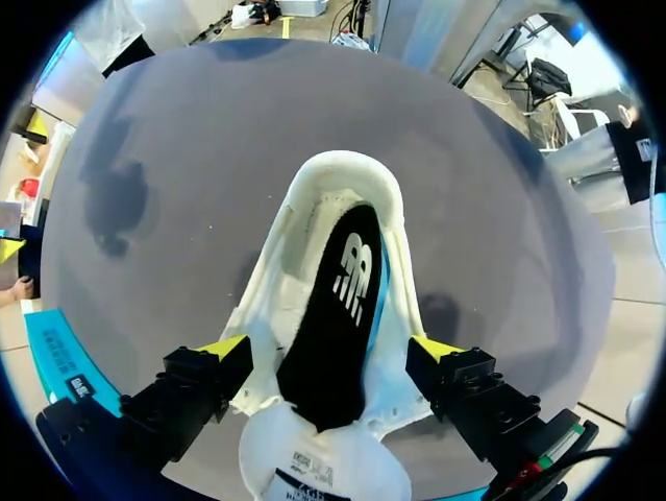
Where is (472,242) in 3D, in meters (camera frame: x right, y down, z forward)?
(0.146, -0.009, 0.197)

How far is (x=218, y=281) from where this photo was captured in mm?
192

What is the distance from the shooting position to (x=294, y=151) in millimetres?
201

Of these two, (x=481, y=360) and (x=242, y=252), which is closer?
(x=481, y=360)

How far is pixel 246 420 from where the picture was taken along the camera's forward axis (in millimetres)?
182

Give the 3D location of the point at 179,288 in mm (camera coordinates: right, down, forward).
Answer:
(-163, 40, 191)

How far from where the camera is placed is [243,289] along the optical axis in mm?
192

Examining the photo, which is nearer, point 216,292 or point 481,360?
point 481,360

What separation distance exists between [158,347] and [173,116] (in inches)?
12.03

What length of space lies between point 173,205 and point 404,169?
251 mm

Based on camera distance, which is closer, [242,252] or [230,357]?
[230,357]

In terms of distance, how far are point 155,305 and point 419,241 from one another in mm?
296

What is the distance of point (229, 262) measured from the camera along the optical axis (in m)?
0.19

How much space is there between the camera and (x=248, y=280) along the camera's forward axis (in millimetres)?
193

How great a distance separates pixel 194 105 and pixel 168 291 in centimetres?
24.1

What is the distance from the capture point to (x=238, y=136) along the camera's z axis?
201 mm

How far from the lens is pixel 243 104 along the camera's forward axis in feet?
0.67

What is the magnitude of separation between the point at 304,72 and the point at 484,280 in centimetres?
32.1

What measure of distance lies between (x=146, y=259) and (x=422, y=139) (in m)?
0.34

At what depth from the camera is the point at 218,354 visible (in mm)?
72

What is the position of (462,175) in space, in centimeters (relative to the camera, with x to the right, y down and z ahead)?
(14.1, -8.2, 20.2)
